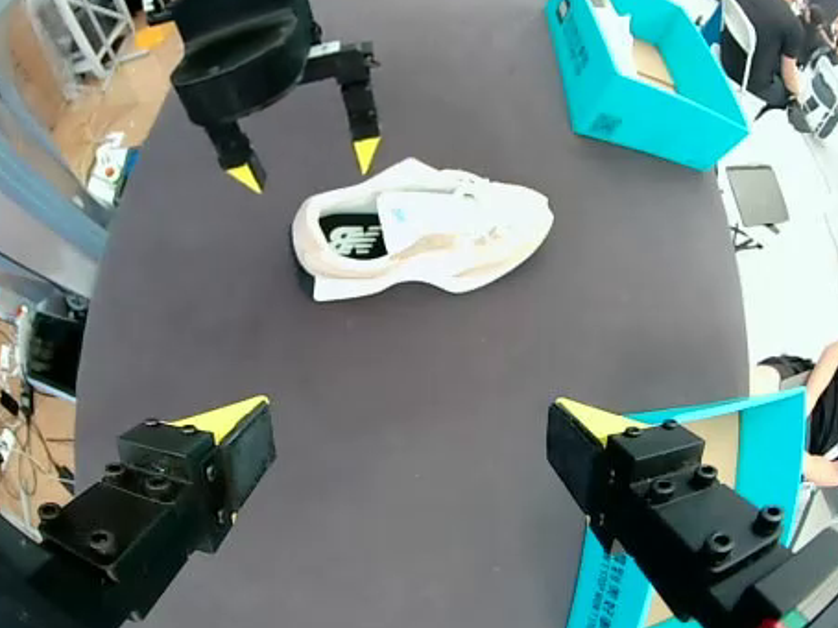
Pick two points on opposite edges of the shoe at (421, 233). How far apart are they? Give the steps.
True span ≈ 12.6 cm
Opposite edges: (417, 159), (425, 282)
Span in pixels = √((425 - 417)² + (282 - 159)²) = 123 px
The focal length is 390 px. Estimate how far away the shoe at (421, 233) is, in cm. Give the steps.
Distance = focal length · true span / span in pixels = 390 · 12.6 / 123 = 40.0 cm
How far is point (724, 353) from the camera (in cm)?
44.9
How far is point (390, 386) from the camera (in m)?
0.395
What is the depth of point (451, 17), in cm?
60.3
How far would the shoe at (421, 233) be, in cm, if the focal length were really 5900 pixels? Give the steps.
Distance = focal length · true span / span in pixels = 5900 · 12.6 / 123 = 604.4 cm
